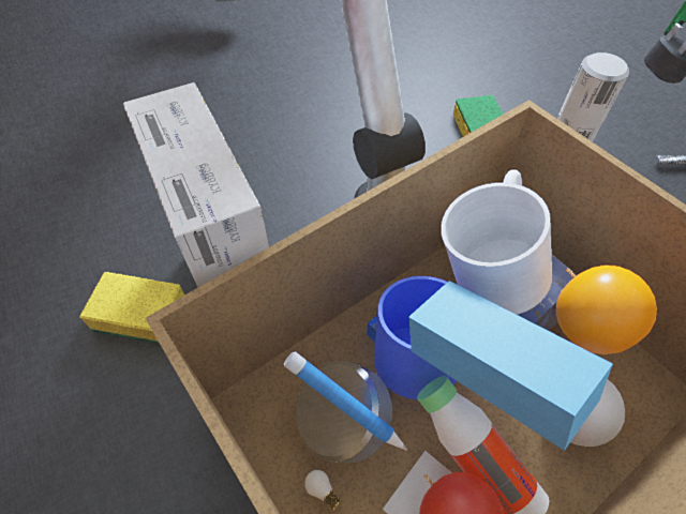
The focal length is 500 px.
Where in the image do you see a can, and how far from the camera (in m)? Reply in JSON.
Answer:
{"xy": [593, 93], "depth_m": 0.586}

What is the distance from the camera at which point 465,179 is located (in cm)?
50.3

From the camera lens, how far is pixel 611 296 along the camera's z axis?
398mm

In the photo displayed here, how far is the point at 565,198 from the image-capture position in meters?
0.502

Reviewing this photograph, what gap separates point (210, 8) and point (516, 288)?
2.589ft

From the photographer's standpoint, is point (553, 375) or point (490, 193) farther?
point (490, 193)

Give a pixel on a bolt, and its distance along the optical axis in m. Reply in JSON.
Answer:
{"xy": [670, 160], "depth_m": 0.661}

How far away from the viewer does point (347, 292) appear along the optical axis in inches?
20.25

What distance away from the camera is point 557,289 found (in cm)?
46.8

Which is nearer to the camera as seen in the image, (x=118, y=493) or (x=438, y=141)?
(x=118, y=493)

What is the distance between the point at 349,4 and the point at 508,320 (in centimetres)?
30.6

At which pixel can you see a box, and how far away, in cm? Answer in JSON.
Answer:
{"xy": [197, 181], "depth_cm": 36.2}

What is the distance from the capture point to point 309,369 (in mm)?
385

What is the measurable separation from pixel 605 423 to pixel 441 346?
17.7 cm

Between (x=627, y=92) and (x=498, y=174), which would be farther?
(x=627, y=92)

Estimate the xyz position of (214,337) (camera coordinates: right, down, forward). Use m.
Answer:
(-0.106, 0.067, 0.413)

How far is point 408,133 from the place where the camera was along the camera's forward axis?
1.661 feet

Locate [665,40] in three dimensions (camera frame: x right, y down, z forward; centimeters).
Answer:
(31.3, -21.1, 48.4)

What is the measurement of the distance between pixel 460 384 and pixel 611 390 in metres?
0.133

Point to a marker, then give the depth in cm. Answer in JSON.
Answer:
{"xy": [342, 399], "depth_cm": 39.0}

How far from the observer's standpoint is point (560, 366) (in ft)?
1.041
